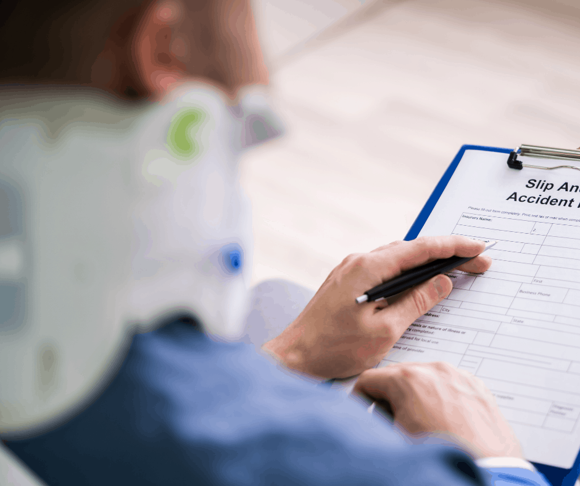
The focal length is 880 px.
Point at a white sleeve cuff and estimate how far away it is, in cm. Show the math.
Position in the image: (505, 463)
Endpoints: (475, 461), (535, 467)
Span in pixels = √((535 - 475)² + (467 - 461)²) = 60 px
Real span ≈ 4.4 cm
Distance from the camera = focal length × real span / span in pixels = 880 × 4.4 / 60 = 64.5 cm
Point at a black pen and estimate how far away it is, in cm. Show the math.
Position in the image: (416, 277)
Endpoints: (356, 300), (496, 242)
Span in pixels = √((496 - 356)² + (300 - 242)²) = 152 px
Real span ≈ 13.4 cm
Distance from the camera = focal length × real span / span in pixels = 880 × 13.4 / 152 = 77.6 cm
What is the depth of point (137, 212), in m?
0.59
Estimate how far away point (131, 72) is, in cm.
58.3
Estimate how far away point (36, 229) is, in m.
0.59
